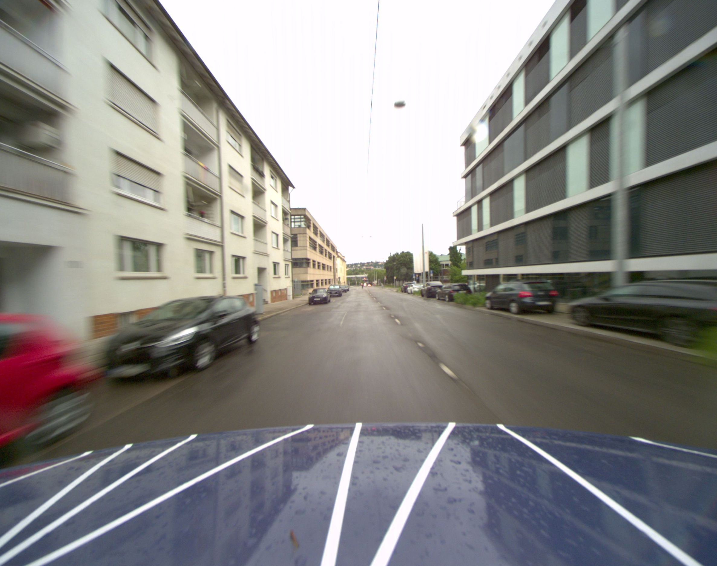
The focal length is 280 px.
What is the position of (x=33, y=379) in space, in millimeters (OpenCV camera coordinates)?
(-3281, 973, 2782)

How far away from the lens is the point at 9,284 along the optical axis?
7043mm

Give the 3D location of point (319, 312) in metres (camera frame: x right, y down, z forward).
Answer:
(-2.48, 1.84, 17.30)

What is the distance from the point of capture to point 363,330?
980 centimetres

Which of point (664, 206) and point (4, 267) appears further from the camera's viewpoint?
point (664, 206)

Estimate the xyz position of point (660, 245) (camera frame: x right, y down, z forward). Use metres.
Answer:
(11.77, -1.46, 10.73)

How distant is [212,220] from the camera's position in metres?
15.3

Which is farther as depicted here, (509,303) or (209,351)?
(509,303)

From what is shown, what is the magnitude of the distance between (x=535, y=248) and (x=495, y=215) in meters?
6.50

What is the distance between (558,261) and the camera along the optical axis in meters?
16.2

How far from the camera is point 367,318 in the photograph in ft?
43.7

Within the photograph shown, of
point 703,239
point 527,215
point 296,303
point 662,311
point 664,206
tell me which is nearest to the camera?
point 662,311

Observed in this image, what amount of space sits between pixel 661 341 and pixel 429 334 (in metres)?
5.61

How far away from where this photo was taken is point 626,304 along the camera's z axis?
7.22 metres

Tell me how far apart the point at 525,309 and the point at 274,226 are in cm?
2092

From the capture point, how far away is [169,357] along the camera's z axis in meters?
4.79

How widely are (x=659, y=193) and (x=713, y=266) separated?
11.6ft

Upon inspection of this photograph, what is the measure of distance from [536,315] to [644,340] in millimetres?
5295

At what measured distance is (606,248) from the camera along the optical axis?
13.1m

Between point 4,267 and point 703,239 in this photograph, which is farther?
point 703,239

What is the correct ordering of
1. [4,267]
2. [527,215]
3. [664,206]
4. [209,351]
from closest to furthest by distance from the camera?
1. [209,351]
2. [4,267]
3. [664,206]
4. [527,215]

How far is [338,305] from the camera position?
890 inches

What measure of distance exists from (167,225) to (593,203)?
19.7 metres
